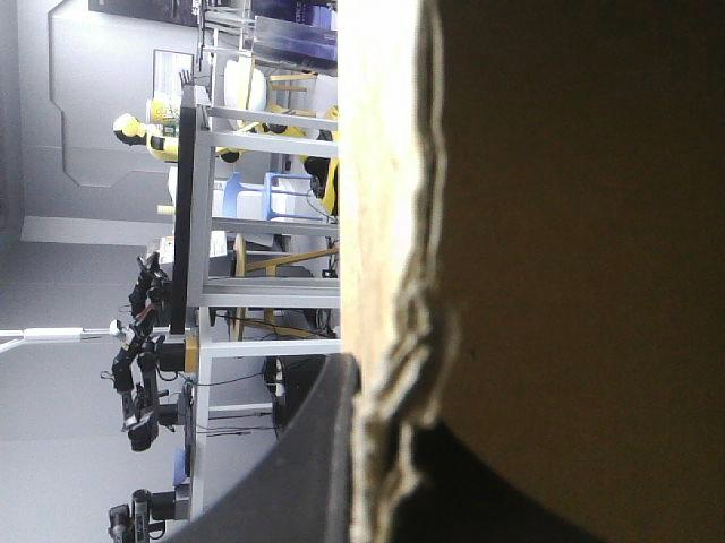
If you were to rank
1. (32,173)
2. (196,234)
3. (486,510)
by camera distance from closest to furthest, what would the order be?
(486,510) → (196,234) → (32,173)

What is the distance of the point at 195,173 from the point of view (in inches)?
67.43

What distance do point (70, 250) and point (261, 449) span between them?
336.0 centimetres

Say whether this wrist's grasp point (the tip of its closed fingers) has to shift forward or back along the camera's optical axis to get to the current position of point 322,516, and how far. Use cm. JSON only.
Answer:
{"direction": "back", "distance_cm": 5.7}

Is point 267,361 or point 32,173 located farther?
point 32,173

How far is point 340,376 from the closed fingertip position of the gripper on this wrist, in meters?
0.020

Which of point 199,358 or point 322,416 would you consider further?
point 199,358

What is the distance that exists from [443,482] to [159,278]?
90.19 inches

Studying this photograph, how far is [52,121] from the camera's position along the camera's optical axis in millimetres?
4909

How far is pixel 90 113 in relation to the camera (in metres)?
4.959

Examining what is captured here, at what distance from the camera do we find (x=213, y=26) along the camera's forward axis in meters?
2.480

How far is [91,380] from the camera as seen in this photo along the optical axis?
353.2cm

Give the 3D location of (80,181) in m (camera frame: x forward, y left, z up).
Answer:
(5.053, 2.476, 0.557)

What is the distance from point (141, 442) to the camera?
203.4 centimetres

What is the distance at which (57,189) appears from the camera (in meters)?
5.032

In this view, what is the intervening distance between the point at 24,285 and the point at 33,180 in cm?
110.5

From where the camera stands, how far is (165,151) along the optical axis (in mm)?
3043

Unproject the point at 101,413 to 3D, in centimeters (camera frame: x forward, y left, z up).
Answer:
(329.9, 149.6, -99.4)

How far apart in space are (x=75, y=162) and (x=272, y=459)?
557.6 centimetres

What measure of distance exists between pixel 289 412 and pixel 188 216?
2.872 feet

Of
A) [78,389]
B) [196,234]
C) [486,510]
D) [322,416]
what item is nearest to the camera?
[486,510]

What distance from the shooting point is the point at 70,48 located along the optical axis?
486.2cm

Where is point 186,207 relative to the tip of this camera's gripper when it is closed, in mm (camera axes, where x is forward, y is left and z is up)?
(1608, 529, 143)

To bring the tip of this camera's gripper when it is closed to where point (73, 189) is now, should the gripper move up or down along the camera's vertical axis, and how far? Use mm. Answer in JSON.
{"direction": "up", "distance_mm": 518}

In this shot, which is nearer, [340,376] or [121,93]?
[340,376]

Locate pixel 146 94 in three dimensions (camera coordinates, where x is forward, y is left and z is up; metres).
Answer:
(5.052, 1.891, 1.340)

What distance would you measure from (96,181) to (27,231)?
72.6 centimetres
